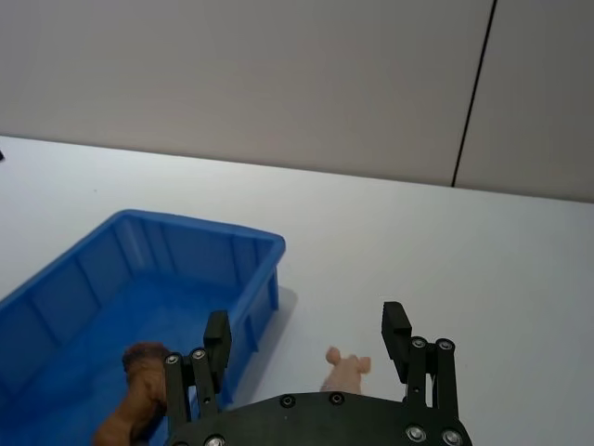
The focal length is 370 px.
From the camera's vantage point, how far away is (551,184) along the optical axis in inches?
18.53

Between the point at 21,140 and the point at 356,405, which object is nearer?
the point at 356,405

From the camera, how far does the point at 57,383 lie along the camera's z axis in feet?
0.927

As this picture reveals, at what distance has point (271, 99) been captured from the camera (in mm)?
520

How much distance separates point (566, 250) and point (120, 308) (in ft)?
1.519

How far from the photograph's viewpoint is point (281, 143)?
1.825ft

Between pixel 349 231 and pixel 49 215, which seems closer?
pixel 349 231

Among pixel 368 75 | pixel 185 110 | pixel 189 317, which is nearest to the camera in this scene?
pixel 189 317

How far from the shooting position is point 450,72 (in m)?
0.432

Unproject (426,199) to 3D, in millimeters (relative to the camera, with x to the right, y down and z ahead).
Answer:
(171, -32, 477)

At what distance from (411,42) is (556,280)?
11.93 inches

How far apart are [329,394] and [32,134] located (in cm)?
81.3

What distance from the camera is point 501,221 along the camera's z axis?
0.434 metres

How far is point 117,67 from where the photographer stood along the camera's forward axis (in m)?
0.557

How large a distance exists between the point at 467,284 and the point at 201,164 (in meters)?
0.420

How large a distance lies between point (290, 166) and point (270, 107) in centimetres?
9.6

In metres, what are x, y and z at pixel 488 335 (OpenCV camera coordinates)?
(0.164, 0.096, 0.310)

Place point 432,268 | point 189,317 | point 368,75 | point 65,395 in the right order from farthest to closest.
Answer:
point 368,75
point 432,268
point 189,317
point 65,395

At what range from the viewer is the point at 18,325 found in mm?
269

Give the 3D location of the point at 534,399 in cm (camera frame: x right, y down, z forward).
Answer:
(17.4, 12.8, 26.4)

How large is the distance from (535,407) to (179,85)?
0.563 m

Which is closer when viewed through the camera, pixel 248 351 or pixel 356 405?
pixel 356 405

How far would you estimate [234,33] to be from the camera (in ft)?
1.575
